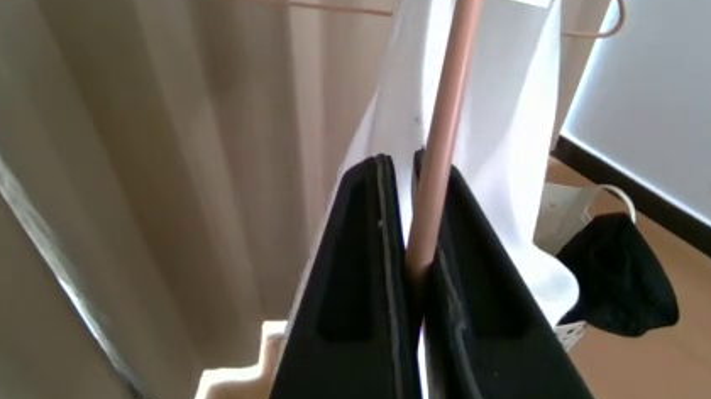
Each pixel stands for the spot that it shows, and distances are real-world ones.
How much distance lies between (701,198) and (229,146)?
4.329 ft

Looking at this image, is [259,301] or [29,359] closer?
[29,359]

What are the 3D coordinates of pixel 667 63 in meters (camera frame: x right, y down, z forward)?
(0.797, -0.349, 1.407)

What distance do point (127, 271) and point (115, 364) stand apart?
0.706ft

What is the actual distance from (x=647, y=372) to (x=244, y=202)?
101.2cm

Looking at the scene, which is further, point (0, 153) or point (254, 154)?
point (254, 154)

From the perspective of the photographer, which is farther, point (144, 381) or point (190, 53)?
point (144, 381)

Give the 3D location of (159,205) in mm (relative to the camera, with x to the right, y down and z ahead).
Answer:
(-304, 9, 861)

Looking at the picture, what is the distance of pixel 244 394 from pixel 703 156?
1314mm

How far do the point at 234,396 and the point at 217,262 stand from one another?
1.379ft

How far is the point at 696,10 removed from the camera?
1.287 meters

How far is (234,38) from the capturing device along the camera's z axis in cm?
75.1

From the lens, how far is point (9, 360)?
84.1cm

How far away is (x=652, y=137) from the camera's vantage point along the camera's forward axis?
5.086 ft

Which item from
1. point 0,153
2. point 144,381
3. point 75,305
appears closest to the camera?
point 0,153

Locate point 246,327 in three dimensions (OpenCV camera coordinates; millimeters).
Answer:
(-239, 277, 1208)

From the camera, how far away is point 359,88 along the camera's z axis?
38.50 inches

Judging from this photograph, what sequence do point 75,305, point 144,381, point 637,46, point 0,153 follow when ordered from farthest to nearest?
point 637,46
point 144,381
point 75,305
point 0,153

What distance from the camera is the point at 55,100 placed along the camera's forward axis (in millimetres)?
651

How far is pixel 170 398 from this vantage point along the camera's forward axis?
1.156m

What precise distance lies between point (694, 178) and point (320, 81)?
1.159m

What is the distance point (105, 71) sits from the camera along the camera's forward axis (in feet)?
2.201

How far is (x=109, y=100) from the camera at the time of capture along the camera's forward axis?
69.8 centimetres
